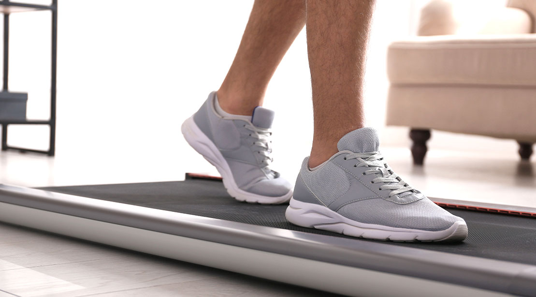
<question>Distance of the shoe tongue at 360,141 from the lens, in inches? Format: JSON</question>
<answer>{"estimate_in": 56.3}</answer>
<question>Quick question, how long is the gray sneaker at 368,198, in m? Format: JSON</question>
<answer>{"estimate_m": 0.275}</answer>
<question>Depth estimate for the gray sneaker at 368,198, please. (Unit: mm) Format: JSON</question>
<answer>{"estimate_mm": 1398}</answer>
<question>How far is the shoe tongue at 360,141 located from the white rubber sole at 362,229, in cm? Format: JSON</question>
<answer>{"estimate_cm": 14.3}</answer>
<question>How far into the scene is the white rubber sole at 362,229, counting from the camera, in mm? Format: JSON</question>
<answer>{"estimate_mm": 1386}</answer>
